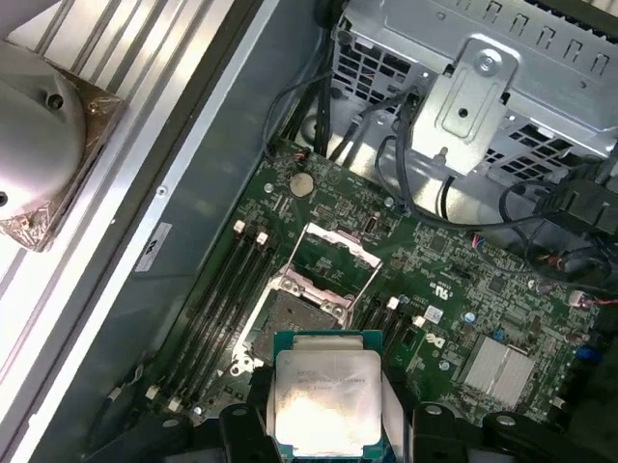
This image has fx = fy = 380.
<question>How far is it from the spot at pixel 576,369 over to the spot at pixel 182,148 in inches? Use a full sentence.</question>
<answer>The estimated distance from the spot at pixel 182,148 to the spot at pixel 576,369 is 13.2 inches.</answer>
<question>Report the depth value at the spot at pixel 293,243. Use inches. Use a full sentence.</question>
<answer>The image puts the spot at pixel 293,243 at a depth of 12.5 inches.</answer>
<question>Give me the depth of the spot at pixel 250,163. Use inches. Use a full sentence.</question>
<answer>The distance between the camera and the spot at pixel 250,163 comes out to 12.1 inches.</answer>
<question>The spot at pixel 387,132 — depth in inches? Use a full sentence.</question>
<answer>In this image, the depth of the spot at pixel 387,132 is roughly 13.3 inches.</answer>
